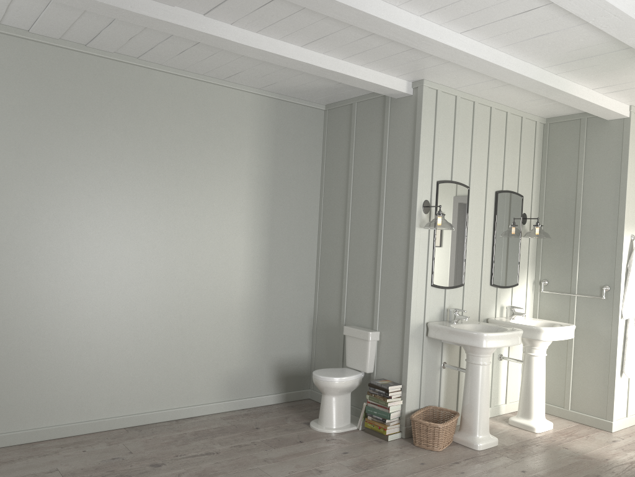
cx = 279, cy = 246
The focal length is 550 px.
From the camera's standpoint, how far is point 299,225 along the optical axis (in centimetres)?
507

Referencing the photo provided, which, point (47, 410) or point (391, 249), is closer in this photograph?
point (47, 410)

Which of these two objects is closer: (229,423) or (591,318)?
(229,423)

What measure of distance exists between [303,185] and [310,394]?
6.45 feet

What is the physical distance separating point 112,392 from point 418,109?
10.4ft

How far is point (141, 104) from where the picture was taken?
13.6 ft

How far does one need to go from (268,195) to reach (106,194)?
1433 mm

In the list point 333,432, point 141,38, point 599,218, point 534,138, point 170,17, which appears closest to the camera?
point 170,17

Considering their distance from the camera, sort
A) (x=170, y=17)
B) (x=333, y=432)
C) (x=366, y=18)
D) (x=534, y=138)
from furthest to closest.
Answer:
(x=534, y=138) → (x=333, y=432) → (x=170, y=17) → (x=366, y=18)

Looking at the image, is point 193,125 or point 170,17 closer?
point 170,17

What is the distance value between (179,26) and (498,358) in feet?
12.7

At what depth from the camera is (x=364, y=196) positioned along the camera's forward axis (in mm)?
4716

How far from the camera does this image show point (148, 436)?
4005mm

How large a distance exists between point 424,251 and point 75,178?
2.68 metres

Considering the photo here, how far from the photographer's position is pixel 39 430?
3799 millimetres

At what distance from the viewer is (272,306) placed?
492cm

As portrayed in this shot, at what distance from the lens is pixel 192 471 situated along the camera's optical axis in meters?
3.46

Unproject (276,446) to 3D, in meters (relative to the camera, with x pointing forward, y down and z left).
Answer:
(3.94, 1.43, 0.02)

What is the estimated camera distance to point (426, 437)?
4034mm

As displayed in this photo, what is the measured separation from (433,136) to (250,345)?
7.60ft

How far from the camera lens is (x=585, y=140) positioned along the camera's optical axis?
4.95 metres

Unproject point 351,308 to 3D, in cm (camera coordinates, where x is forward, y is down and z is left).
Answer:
(480, 54, -63)

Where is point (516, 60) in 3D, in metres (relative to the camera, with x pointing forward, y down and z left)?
(3.65, -1.24, -1.59)
